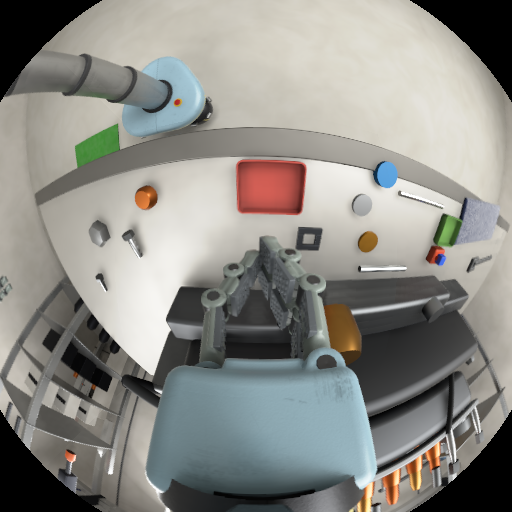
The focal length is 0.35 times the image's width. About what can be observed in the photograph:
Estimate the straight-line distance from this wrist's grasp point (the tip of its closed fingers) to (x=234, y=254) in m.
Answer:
0.228

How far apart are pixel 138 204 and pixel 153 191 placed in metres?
0.040

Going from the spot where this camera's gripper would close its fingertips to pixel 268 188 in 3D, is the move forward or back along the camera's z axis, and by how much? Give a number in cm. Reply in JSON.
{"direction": "forward", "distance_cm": 14.5}

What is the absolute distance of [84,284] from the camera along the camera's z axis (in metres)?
0.457

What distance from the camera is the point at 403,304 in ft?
1.019

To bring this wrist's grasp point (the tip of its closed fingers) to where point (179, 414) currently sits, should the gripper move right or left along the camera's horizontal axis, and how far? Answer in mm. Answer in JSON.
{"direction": "left", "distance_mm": 25}

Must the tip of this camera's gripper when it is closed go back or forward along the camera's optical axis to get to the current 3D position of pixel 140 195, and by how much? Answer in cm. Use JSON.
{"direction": "forward", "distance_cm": 12.9}

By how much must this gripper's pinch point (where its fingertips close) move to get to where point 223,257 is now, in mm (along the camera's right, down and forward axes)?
(-72, -3, 228)

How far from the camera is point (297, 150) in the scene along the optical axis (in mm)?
250

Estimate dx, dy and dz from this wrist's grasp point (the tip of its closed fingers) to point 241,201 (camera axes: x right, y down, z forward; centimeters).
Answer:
(-2.9, -10.1, 15.7)

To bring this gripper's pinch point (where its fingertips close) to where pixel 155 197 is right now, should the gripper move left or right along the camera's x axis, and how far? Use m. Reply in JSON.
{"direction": "left", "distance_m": 0.194}

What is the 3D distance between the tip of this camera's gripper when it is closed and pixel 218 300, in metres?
0.058

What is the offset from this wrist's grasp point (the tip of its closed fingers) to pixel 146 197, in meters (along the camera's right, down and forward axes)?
(-0.205, -0.114, 0.132)

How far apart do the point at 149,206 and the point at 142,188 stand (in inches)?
1.50

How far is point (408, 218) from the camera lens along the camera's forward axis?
0.304m

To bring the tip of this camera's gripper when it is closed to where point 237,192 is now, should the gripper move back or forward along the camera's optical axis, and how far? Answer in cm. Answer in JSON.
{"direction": "forward", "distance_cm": 12.9}

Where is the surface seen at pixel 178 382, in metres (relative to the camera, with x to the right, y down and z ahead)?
(-0.024, 0.039, 0.042)

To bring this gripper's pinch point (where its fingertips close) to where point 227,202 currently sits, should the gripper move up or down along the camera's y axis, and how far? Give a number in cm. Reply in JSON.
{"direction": "up", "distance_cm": 10.2}

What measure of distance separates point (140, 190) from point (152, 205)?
0.127ft

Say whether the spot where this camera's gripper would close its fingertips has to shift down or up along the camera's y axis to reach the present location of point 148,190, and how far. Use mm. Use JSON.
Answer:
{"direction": "up", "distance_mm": 127}
